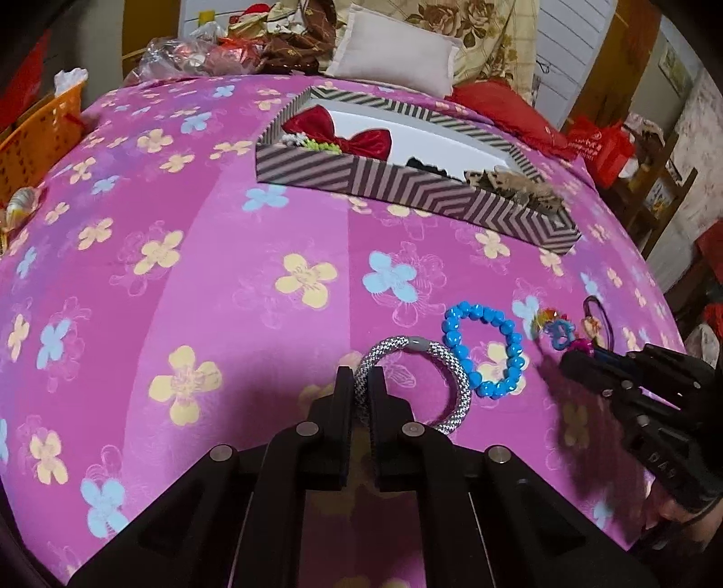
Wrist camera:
Prompt: Can you tell if point (554, 111) is closer to the camera than point (271, 149)? (Y/N)
Response: N

Prompt: Checking: how far is point (218, 251) from my camera right now?
Response: 16cm

Prompt: What is the distance between the camera and point (386, 67)?
Response: 61cm

Prompt: Give me the difference in range between point (188, 110) and point (532, 414), the first being farther.
Response: 16cm

Prompt: What's the range from the camera to point (179, 124)?
Response: 23cm

